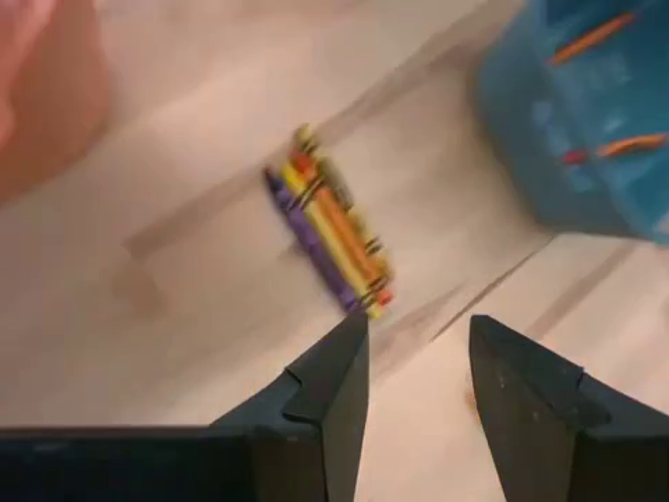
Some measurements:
The Euclidean distance from the gripper fingertips to the purple crayon at (307, 236) is 5.1 inches.
Seen from the hand camera, aiming at the yellow crayon at (307, 141) calls for a shift up.
The axial distance from the jaws to the yellow crayon at (307, 141) is 5.5 inches.
For the fingers to line up with the yellow crayon at (307, 141), the hand should shift 1.9 inches to the left.
